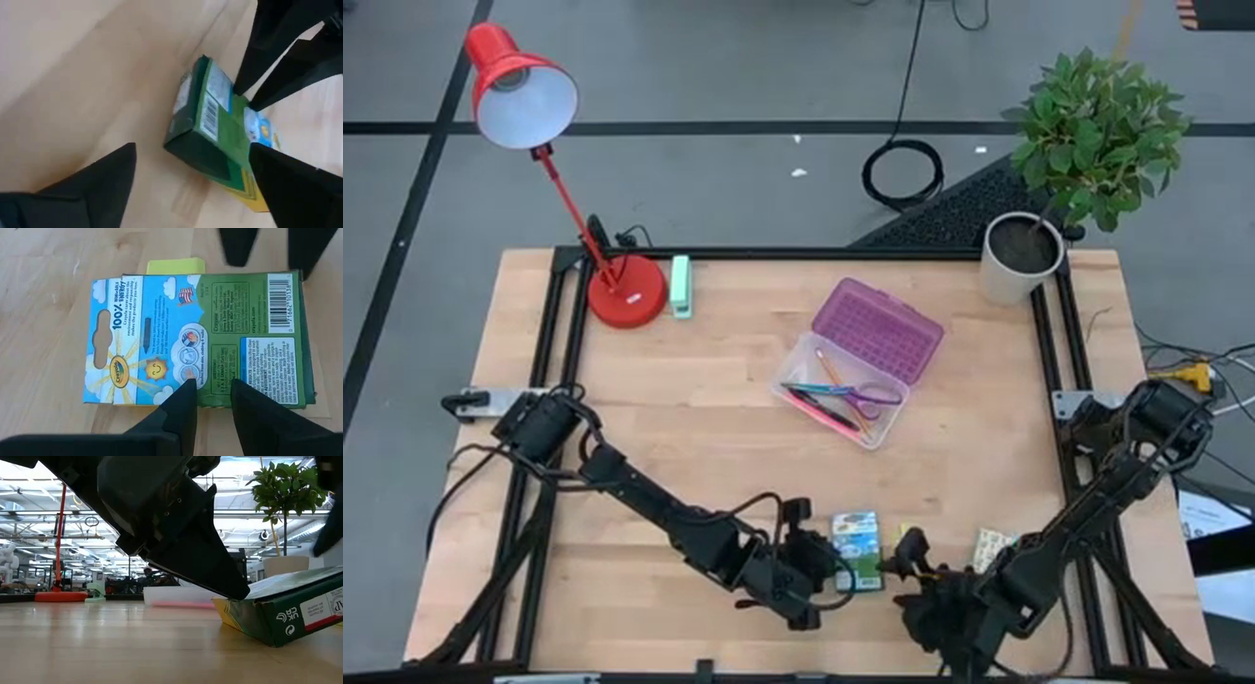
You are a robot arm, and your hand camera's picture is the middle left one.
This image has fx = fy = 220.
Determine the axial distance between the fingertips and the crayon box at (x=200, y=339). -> Approximately 0.011 m.
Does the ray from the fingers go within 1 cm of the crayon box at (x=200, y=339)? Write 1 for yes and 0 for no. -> 0
